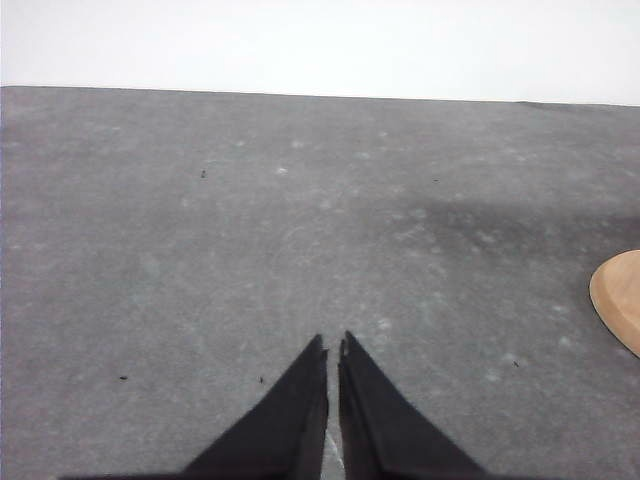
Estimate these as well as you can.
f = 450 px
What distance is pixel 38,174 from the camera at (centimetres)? Around 43.6 centimetres.
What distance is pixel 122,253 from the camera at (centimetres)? Around 34.0 centimetres.
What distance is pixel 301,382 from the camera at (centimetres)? Around 9.7 centimetres.
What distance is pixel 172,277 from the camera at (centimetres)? Around 32.0 centimetres.
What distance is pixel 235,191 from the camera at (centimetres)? Around 43.1 centimetres.
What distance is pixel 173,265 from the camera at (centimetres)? Around 33.1 centimetres.
